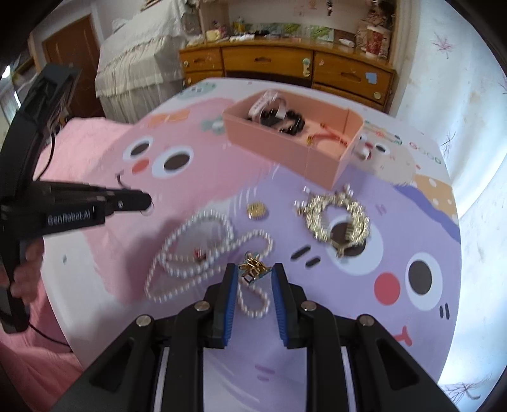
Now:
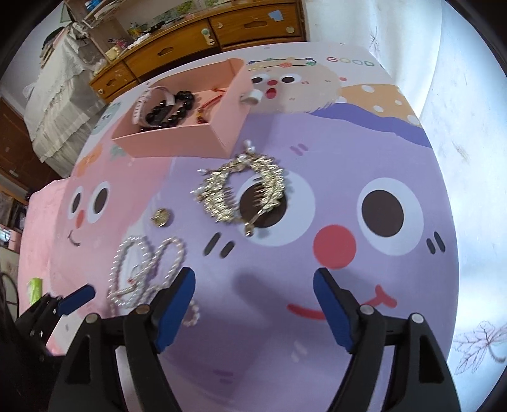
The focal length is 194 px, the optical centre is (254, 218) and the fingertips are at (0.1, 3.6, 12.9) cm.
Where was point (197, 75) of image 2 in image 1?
[315, 107]
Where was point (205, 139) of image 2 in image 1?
[321, 168]
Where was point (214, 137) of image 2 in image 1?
[333, 171]
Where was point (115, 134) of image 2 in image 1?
[227, 113]
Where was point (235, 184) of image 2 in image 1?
[330, 214]
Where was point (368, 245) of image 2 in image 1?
[406, 295]
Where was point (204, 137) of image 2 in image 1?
[321, 165]
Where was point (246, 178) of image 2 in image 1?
[340, 213]
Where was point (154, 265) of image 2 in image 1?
[234, 248]
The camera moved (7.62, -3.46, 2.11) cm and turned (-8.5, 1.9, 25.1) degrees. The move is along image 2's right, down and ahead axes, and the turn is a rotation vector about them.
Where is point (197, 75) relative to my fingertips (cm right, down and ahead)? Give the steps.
Match in image 1: (315, 107)
Lens distortion: too large to triangulate
Depth ≈ 21.1 cm
Right of the camera ≈ -8.0 cm
Down from the camera ≈ -20.1 cm
From the fingertips = (right, down, depth) − fingertips = (-8.0, -20.1, 21.1) − (0.1, 3.6, 12.9) = (-8.1, -23.7, 8.2) cm
Between the fingers? no
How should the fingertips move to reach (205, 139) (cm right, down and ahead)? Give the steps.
Match in image 1: (321, 168)
Lens distortion: too large to triangulate
Depth ≈ 15.8 cm
Right of the camera ≈ -4.3 cm
Down from the camera ≈ -7.0 cm
From the fingertips = (right, down, depth) − fingertips = (-4.3, -7.0, 15.8) − (0.1, 3.6, 12.9) = (-4.4, -10.6, 2.9) cm
Between the fingers? no
